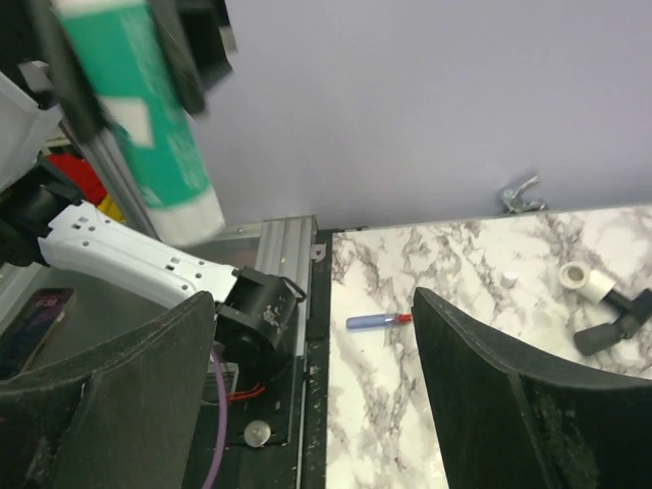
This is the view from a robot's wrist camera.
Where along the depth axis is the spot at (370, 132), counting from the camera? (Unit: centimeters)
60.0 centimeters.
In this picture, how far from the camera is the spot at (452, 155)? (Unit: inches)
24.6 inches.
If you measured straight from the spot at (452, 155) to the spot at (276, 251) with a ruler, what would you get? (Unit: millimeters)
321 millimeters.
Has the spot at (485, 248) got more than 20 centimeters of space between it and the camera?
Yes.
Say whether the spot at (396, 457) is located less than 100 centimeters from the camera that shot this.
Yes.
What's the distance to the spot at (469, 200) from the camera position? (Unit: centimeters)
68.3 centimeters.
